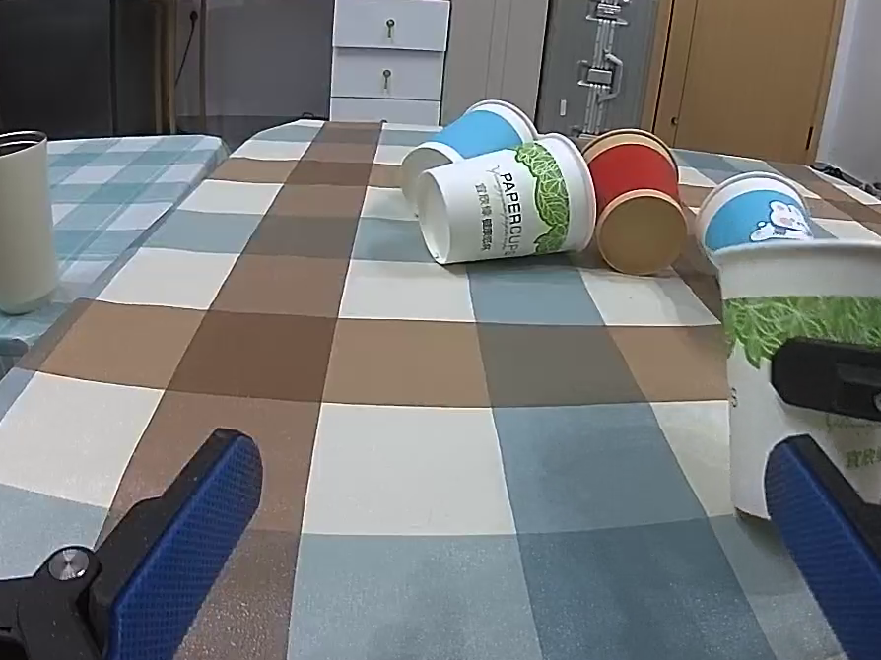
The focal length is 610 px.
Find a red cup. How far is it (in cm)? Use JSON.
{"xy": [640, 231], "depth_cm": 38.7}
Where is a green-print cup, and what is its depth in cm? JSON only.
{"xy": [525, 199], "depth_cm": 36.2}
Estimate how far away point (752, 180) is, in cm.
37.0
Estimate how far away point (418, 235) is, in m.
0.42
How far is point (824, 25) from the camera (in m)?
3.01
